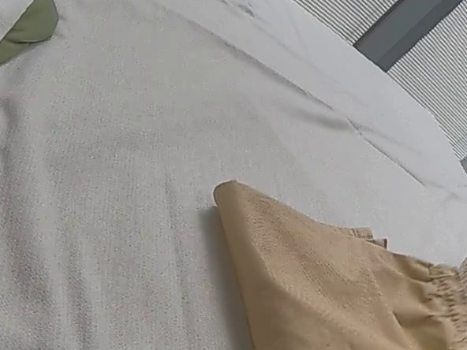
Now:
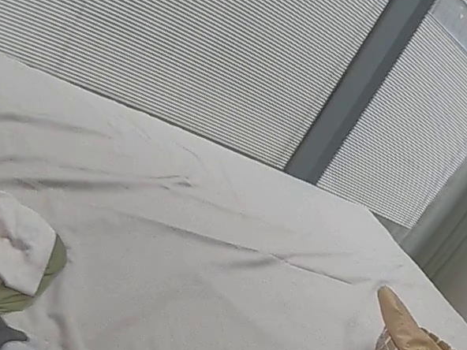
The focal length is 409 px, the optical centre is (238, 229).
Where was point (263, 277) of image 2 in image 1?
[335, 142]
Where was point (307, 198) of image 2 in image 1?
[378, 80]
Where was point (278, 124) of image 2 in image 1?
out of view
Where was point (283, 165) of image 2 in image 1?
[353, 42]
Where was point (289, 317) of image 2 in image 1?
[364, 202]
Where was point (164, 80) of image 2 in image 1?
out of view
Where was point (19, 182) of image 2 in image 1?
out of view
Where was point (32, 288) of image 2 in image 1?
out of view
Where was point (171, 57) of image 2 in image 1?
out of view
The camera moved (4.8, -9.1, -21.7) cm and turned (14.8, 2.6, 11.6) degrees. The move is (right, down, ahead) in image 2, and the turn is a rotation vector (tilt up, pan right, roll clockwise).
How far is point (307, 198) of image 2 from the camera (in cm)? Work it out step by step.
In image 1: (378, 80)
Lens distortion: too large to triangulate
Estimated depth ≈ 144.3 cm
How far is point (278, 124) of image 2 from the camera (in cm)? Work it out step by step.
In image 1: out of view, so can't triangulate
Estimated depth ≈ 164.3 cm
